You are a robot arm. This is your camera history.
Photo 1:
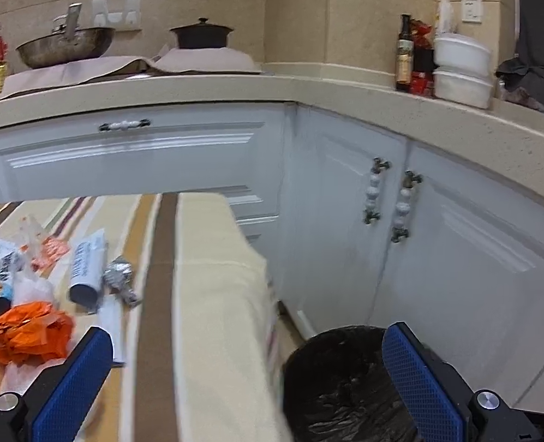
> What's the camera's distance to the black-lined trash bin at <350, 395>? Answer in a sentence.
The camera is 0.501 m from the black-lined trash bin at <350, 395>.
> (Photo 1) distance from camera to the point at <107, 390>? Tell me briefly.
0.185 m, roughly.
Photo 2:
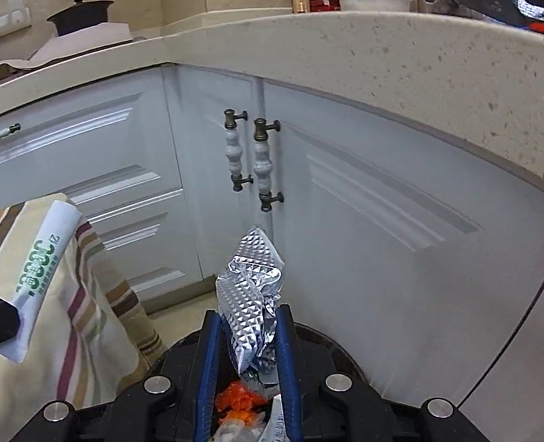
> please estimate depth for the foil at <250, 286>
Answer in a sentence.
The foil at <250, 286> sits about 0.128 m away.
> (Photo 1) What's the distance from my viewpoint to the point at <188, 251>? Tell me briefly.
0.359 m from the camera.
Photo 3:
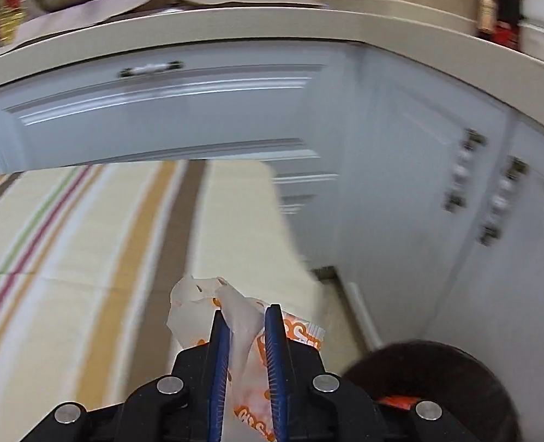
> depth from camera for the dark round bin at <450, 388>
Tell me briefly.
Around 0.373 m.
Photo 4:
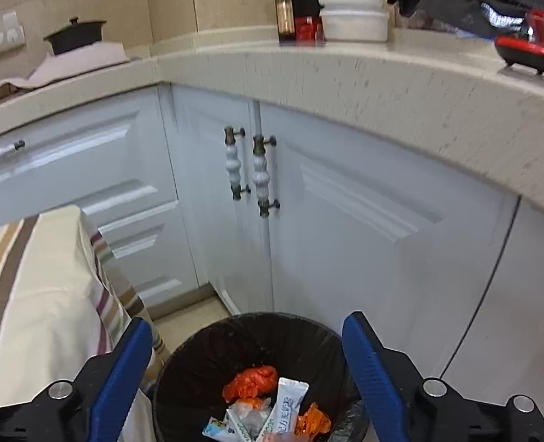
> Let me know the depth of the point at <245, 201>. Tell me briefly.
Around 0.563 m.
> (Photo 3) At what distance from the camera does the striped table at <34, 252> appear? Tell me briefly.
0.255 m from the camera.
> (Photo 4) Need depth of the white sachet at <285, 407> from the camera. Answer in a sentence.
It's roughly 0.407 m from the lens.
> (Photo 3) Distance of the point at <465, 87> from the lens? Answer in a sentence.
That's 0.362 m.
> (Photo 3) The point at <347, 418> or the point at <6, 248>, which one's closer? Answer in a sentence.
That would be the point at <347, 418>.
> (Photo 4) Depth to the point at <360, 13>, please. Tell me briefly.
0.671 m, roughly.
